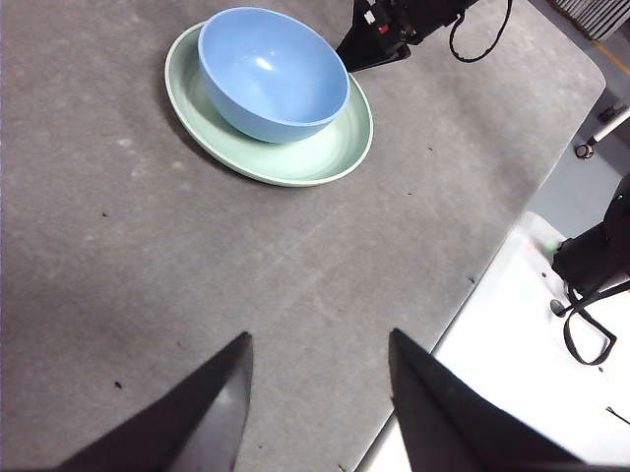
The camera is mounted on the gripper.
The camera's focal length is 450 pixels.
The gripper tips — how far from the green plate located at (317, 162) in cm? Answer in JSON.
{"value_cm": 32.1}
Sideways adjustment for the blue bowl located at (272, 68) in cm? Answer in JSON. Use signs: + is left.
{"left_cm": 5.1}
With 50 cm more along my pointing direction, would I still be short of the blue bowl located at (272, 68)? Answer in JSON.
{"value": false}
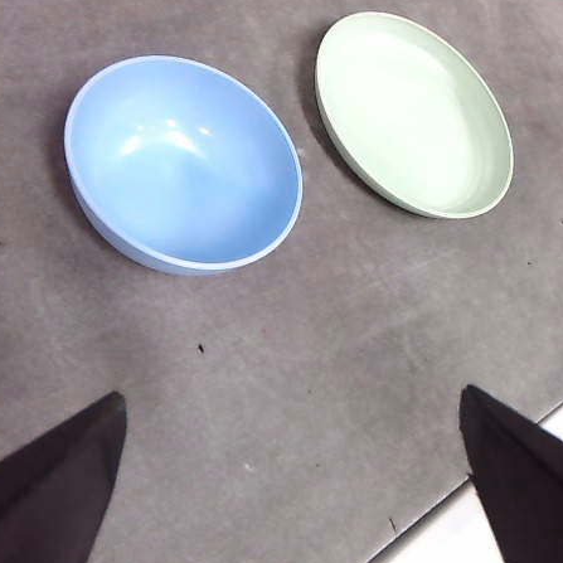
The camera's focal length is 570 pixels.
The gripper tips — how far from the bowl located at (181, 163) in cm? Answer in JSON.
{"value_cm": 28.0}
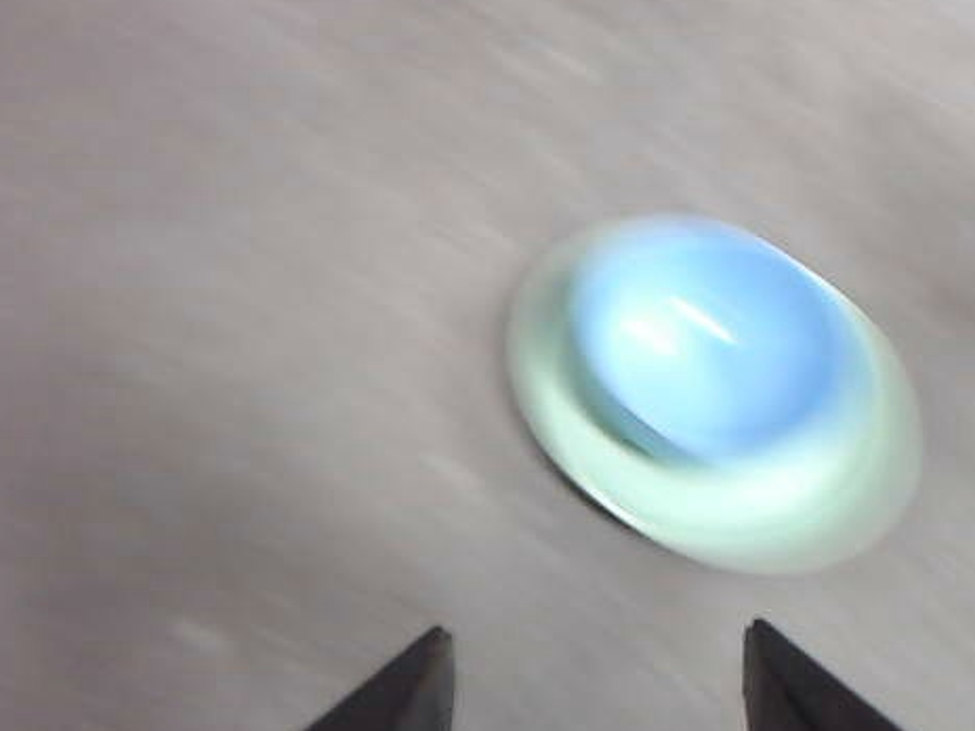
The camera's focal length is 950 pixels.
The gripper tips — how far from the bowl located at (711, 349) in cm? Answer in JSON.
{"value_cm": 40.2}
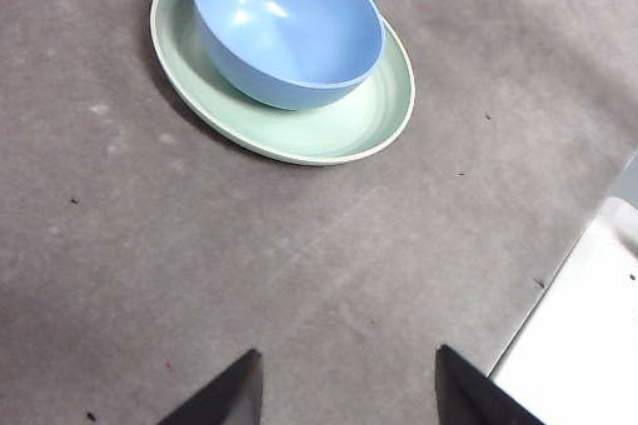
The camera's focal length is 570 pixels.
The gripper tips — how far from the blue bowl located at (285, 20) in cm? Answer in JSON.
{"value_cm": 38.3}
